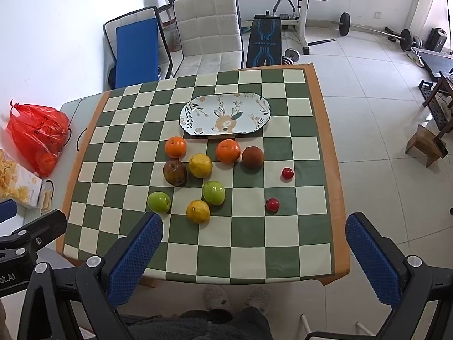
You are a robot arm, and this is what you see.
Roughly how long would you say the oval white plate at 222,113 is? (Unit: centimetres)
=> Approximately 27.8 centimetres.
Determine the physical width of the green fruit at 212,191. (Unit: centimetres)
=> Approximately 5.4 centimetres.
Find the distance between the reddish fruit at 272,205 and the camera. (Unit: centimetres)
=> Approximately 50.7 centimetres.
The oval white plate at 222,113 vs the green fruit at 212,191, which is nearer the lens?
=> The green fruit.
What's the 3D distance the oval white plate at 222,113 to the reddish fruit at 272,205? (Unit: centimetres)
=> Approximately 32.3 centimetres.
